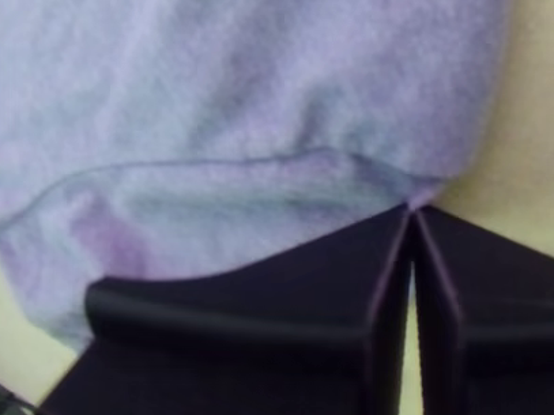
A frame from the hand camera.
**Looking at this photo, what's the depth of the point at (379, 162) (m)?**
0.104 m

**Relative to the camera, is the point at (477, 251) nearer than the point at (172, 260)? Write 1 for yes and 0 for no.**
1

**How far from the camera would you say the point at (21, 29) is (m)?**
0.145 m

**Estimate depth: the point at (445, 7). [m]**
0.081 m

